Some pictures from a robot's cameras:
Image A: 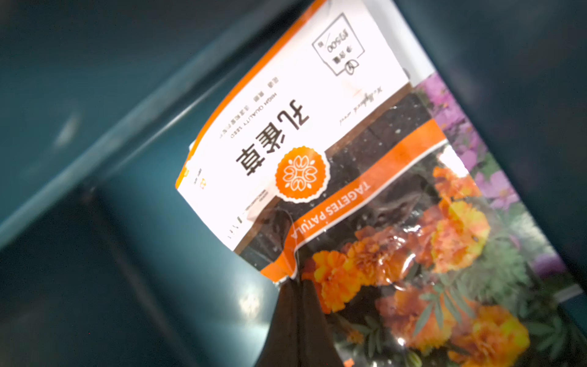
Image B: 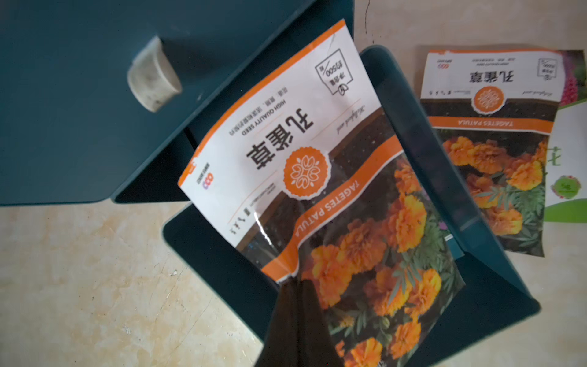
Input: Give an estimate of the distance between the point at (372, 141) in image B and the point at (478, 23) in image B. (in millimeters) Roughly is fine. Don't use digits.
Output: two hundred thirty millimetres
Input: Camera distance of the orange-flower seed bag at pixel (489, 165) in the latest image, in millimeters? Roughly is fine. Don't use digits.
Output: one hundred ninety-seven millimetres
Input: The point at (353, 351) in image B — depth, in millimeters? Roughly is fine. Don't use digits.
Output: ninety-eight millimetres
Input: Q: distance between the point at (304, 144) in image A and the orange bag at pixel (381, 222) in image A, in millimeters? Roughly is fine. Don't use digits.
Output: forty-five millimetres
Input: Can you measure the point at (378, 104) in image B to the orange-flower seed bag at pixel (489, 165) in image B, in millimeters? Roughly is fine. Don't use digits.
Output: one hundred sixty-eight millimetres
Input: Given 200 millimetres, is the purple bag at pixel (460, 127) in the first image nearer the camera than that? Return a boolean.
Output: true
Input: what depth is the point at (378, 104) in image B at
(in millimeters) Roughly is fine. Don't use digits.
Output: one hundred ten millimetres
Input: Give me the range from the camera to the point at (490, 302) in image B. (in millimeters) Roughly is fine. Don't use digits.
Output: one hundred sixty millimetres
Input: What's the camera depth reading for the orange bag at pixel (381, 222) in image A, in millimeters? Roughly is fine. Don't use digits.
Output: eighty-seven millimetres
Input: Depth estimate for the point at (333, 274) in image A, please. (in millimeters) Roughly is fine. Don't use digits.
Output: eighty-nine millimetres
